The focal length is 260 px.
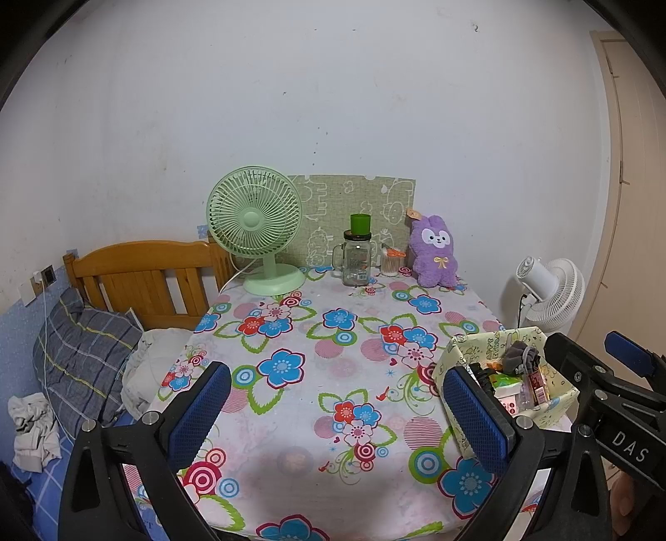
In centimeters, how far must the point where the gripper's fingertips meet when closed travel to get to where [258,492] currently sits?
24.3

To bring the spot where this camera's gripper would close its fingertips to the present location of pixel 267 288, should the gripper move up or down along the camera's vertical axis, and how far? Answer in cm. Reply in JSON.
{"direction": "up", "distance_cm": 4.2}

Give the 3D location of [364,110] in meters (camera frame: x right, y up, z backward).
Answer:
(0.082, 0.510, -0.588)

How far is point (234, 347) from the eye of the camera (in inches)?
18.19

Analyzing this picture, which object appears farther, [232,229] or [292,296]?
[292,296]

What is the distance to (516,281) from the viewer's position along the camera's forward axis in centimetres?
85.6

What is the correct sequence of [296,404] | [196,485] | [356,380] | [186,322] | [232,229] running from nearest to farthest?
[196,485] → [296,404] → [356,380] → [232,229] → [186,322]

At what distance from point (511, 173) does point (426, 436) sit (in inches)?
33.62

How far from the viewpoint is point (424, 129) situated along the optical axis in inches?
24.15

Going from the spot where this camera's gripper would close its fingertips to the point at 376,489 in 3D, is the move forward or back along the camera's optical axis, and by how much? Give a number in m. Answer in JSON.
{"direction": "forward", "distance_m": 0.103}

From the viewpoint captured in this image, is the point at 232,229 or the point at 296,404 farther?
the point at 232,229

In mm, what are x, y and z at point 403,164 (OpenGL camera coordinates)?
(199, 371, -667)

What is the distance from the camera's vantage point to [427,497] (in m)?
0.214

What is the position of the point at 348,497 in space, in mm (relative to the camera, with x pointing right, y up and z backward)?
(14, -240, -225)

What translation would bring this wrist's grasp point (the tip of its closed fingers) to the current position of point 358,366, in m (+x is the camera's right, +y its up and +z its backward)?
(0.039, -0.095, -0.295)

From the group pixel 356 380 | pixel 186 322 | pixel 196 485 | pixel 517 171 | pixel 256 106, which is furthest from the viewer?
pixel 186 322

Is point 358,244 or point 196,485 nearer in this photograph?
point 196,485

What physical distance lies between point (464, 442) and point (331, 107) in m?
0.798

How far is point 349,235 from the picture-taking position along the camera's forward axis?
632mm

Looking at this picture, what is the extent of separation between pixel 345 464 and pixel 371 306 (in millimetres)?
382

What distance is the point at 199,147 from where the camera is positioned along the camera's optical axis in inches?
23.88

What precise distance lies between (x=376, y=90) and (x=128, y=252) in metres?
0.995

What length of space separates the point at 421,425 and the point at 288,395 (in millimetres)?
204

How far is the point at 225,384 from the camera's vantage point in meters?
0.105

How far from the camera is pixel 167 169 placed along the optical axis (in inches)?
24.57

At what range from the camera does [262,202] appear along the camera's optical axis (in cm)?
49.2

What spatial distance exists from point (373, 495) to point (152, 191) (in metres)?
0.970
